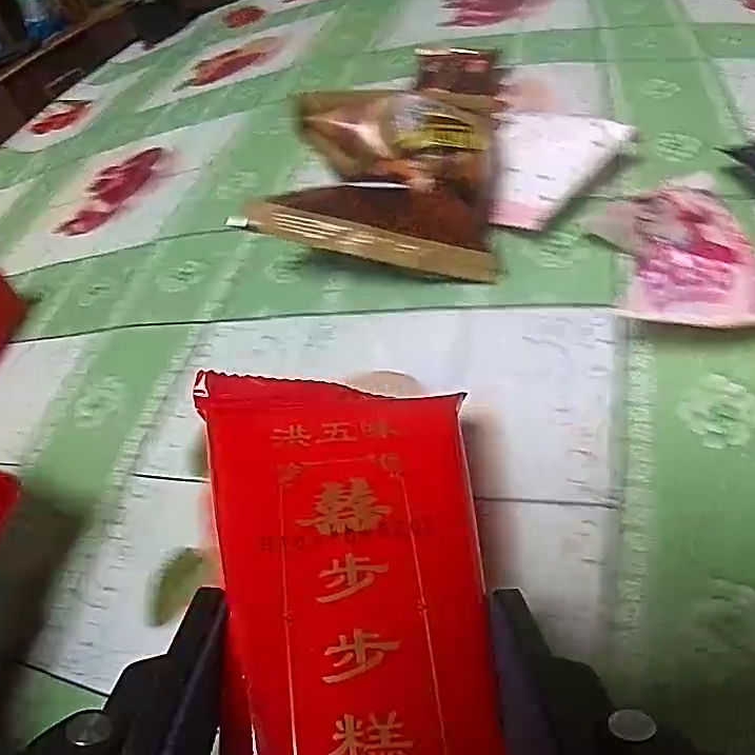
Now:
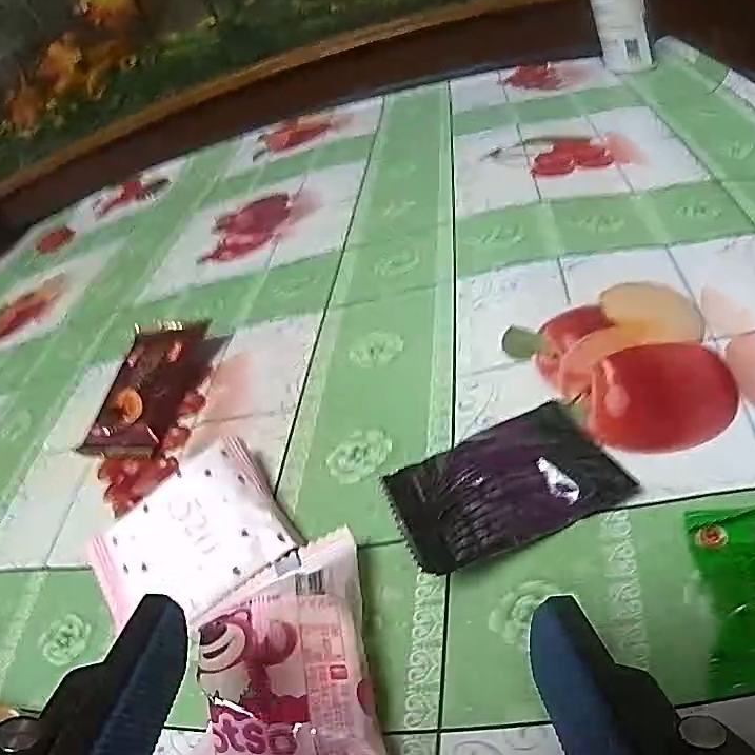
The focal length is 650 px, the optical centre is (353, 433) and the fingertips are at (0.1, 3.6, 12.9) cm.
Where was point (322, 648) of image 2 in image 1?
[728, 225]
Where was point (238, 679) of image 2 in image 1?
[677, 229]
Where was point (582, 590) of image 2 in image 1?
out of view
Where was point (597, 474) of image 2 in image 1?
out of view
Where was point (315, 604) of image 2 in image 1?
[711, 202]
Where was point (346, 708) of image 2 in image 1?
out of view
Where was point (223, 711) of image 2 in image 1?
[666, 253]
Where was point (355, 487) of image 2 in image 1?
[681, 162]
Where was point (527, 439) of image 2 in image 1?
out of view
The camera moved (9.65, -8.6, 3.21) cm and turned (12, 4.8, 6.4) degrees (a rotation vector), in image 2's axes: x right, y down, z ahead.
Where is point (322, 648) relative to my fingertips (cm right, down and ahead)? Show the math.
Match in image 1: (728, 225)
Lens distortion: too large to triangulate
Depth by eye ≈ 14.4 cm
Right of the camera ≈ -0.7 cm
Down from the camera ≈ 5.0 cm
From the fingertips = (right, down, depth) - fingertips = (-0.7, 5.0, 14.4) - (0.1, 3.6, 12.9) = (-0.8, 1.4, 1.5) cm
Would closing now pinch that exact spot? maybe
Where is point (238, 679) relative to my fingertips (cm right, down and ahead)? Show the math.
Match in image 1: (677, 229)
Lens distortion: too large to triangulate
Depth by eye ≈ 13.9 cm
Right of the camera ≈ -2.6 cm
Down from the camera ≈ 5.6 cm
From the fingertips = (right, down, depth) - fingertips = (-2.6, 5.6, 13.9) - (0.1, 3.6, 12.9) = (-2.7, 2.0, 1.0) cm
Would closing now pinch that exact spot? no
